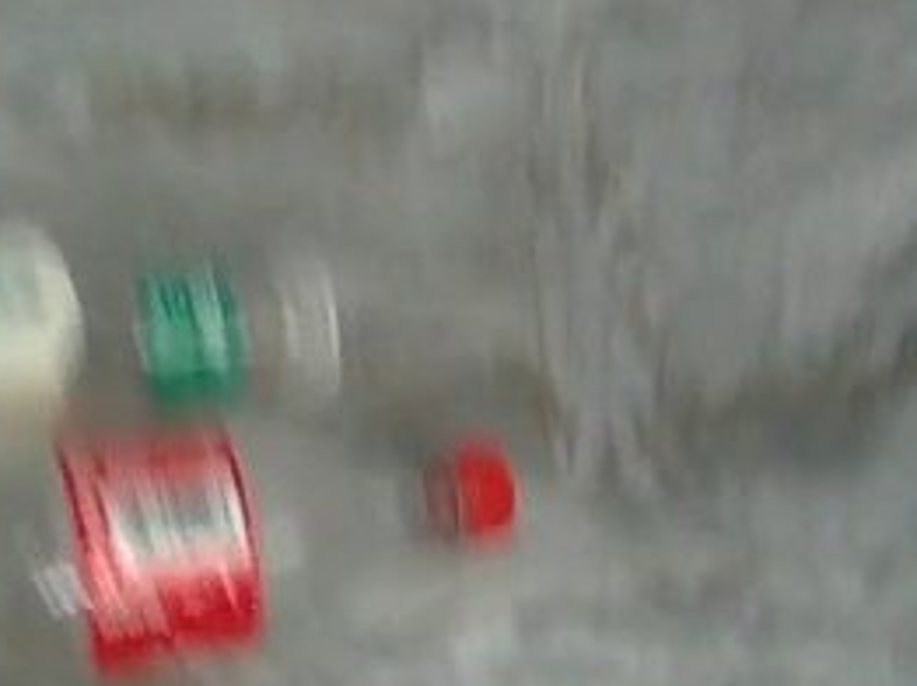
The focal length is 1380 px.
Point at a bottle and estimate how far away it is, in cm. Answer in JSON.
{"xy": [169, 540], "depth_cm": 34.7}
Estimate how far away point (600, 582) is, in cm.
43.1
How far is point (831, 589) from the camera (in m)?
0.446
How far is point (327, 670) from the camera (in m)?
0.401
